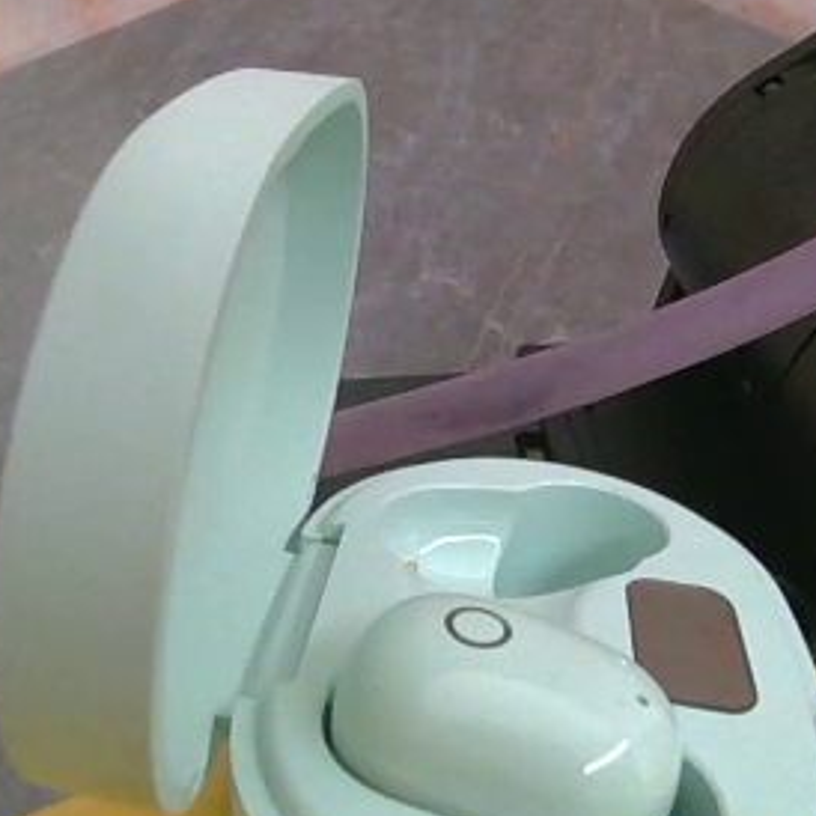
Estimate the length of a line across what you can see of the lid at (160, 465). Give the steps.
True size ≈ 4.8 cm
Edge pixels: (83, 792), (254, 73)
Size in pixels = √((254 - 83)² + (792 - 73)²) = 739 px
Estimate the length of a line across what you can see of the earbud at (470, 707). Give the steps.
True size ≈ 2.2 cm
Edge pixels: (352, 654), (672, 800)
Size in pixels = √((672 - 352)² + (800 - 654)²) = 352 px
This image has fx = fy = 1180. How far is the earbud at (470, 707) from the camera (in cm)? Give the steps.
Distance = focal length × true size / size in pixels = 1180 × 2.2 / 352 = 7.4 cm
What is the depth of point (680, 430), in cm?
18.7
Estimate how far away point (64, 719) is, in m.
0.07
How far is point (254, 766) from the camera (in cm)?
7.3
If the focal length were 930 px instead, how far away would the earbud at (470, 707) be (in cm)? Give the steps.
Distance = focal length × true size / size in pixels = 930 × 2.2 / 352 = 5.8 cm
